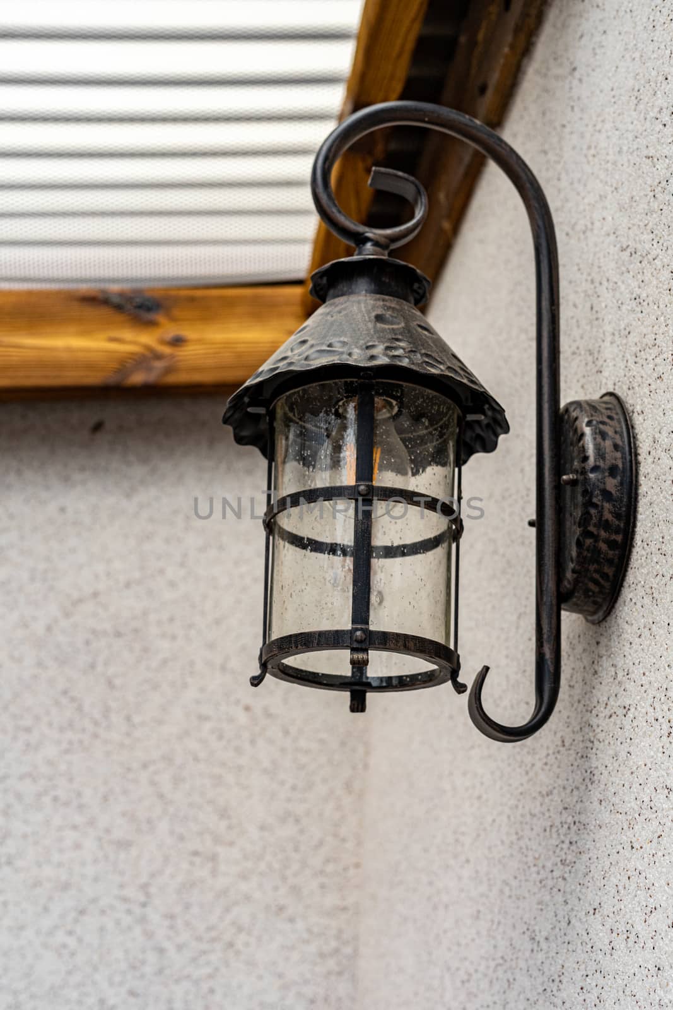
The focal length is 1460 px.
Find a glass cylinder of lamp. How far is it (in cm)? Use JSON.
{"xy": [333, 518], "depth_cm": 90.1}
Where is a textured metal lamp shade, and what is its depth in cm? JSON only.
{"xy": [370, 346], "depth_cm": 88.9}
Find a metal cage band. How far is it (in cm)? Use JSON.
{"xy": [376, 644], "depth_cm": 86.5}
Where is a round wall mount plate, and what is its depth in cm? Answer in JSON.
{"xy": [595, 504], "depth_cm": 90.0}
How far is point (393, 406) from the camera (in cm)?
92.1
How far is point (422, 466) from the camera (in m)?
0.93
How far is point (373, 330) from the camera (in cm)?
90.7
